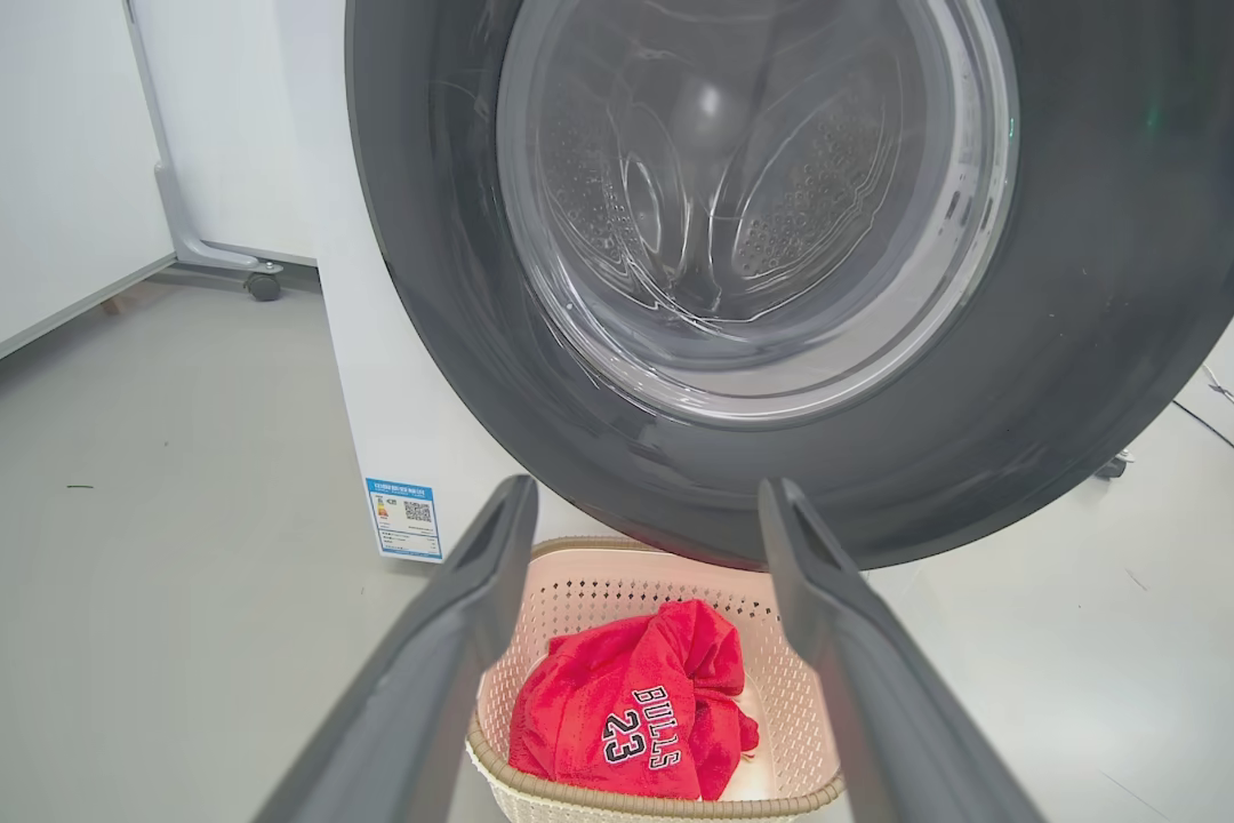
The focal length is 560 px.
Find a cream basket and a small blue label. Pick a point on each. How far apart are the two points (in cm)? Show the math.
Cream basket: pixel (599, 578), depth ≈ 49.4 cm
Small blue label: pixel (401, 501), depth ≈ 52.5 cm
Difference in the image plane ≈ 20.0 cm
Depth difference = 52.5 - 49.4 = 3.1 cm
Total distance = √(difference in the image plane² + depth difference²) = √(20.0² + 3.1²) = 20.2 cm
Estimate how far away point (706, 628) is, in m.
0.448
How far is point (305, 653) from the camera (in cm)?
48.8
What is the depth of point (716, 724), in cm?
41.2
